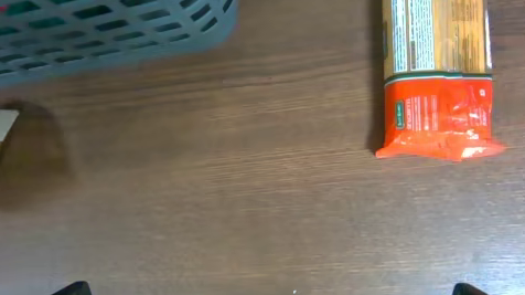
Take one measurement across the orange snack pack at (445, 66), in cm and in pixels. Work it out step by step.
Physical span: about 8.6 cm
Edges: (385, 66), (491, 66)
Apparent span = 491 - 385 = 106 px
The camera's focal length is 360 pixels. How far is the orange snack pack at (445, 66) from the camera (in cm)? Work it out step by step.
Depth = focal length * physical span / apparent span = 360 * 8.6 / 106 = 29.2 cm
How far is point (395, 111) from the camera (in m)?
0.296
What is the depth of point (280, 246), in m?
0.332
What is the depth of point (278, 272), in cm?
33.0
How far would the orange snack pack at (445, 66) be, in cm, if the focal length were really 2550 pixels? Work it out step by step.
Depth = focal length * physical span / apparent span = 2550 * 8.6 / 106 = 206.9 cm
